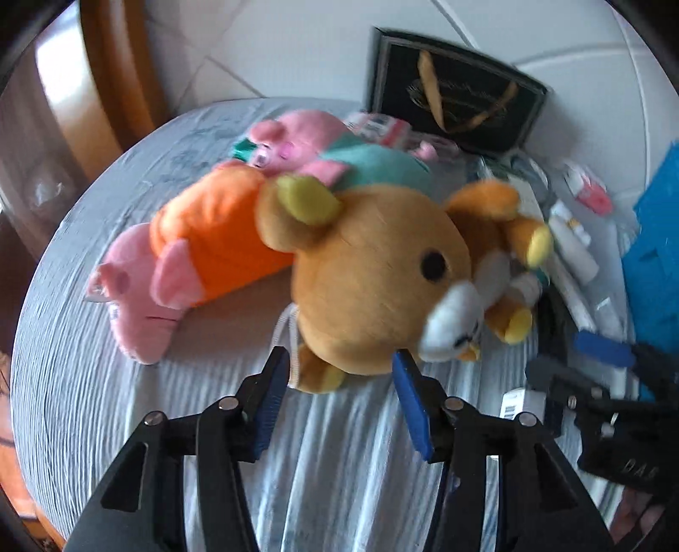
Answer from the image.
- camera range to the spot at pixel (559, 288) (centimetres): 20
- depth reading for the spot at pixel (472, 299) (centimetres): 12
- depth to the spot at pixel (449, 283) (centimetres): 12
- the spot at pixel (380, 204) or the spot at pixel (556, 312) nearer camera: spot at pixel (380, 204)
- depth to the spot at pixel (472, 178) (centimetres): 31
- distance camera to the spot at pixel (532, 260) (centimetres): 13
